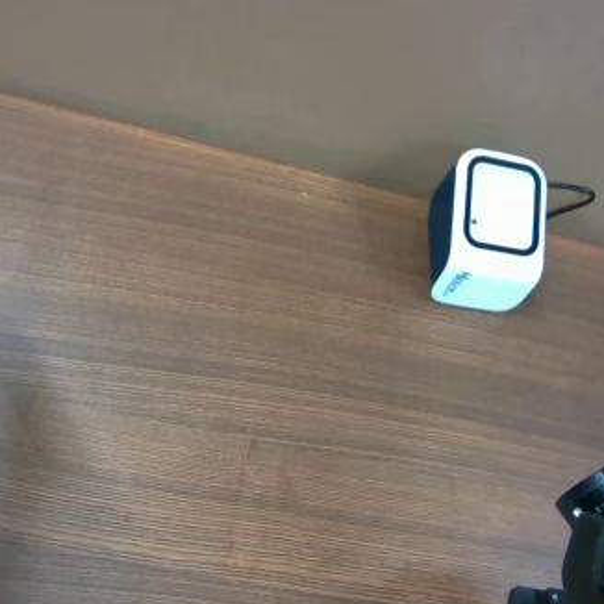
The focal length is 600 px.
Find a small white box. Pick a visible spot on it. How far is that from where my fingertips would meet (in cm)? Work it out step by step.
Where the fingertips would meet: at (260, 547), depth: about 9.5 cm
Small white box: at (490, 197), depth: about 52.0 cm
Ahead = object depth - fingertip depth = 52.0 - 9.5 = 42.5 cm
Right of the fingertips: about 19.5 cm
Down from the fingertips: about -15.3 cm
Distance = sqrt(ahead^2 + right^2 + down^2) = sqrt(42.5^2 + 19.5^2 + (-15.3)^2) = 49.2 cm
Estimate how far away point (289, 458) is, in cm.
46.4
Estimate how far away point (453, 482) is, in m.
0.483
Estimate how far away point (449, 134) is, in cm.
55.5
